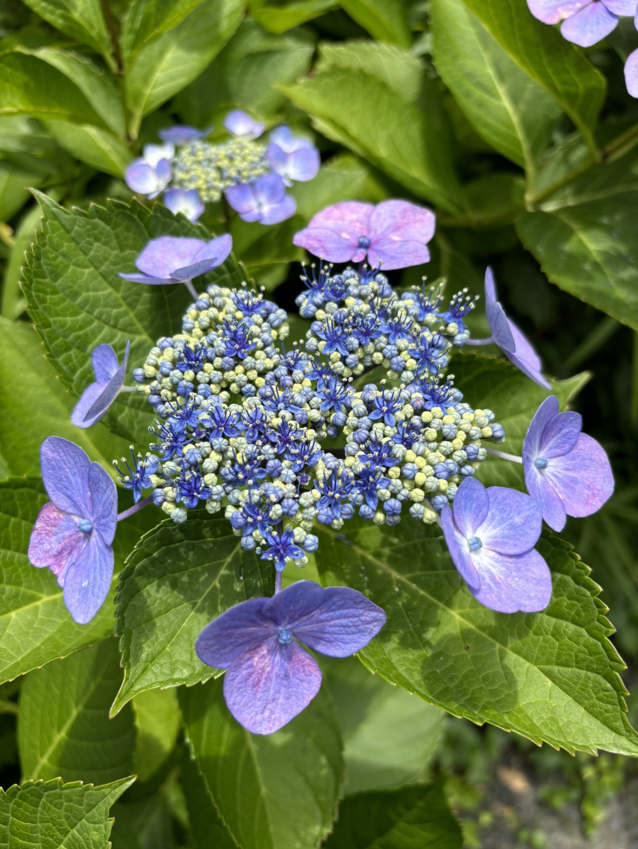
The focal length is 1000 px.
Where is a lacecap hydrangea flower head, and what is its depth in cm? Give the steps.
Location: (369, 430)
Edge pixels: (93, 387), (602, 502)
Size in pixels = √((602 − 93)² + (502 − 387)²) = 522 px
True size ≈ 12.2 cm
Depth = focal length × true size / size in pixels = 1000 × 12.2 / 522 = 23.4 cm
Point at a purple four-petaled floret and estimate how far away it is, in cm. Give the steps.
Location: (279, 650)
Edge pixels: (224, 688), (364, 596)
Size in pixels = √((364 − 224)² + (688 − 596)²) = 168 px
True size ≈ 3.6 cm
Depth = focal length × true size / size in pixels = 1000 × 3.6 / 168 = 21.4 cm
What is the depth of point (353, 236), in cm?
27.2
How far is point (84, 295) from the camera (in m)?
0.26
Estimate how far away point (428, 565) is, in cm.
25.3
